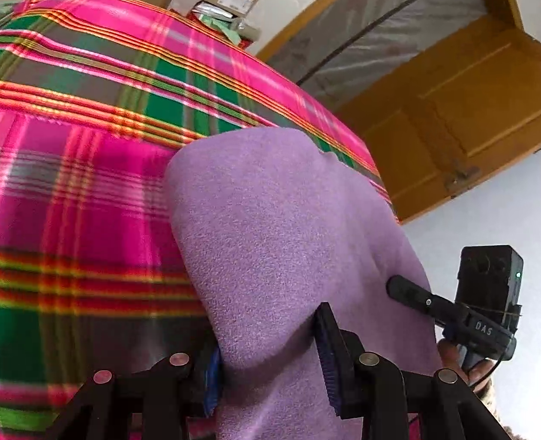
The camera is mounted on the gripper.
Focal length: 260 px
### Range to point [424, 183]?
110.8 centimetres.

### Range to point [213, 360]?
9.3 centimetres.

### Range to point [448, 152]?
103.6 centimetres.

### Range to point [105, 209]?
13.4 centimetres.

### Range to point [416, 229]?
128.3 centimetres.

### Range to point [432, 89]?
118.2 centimetres.

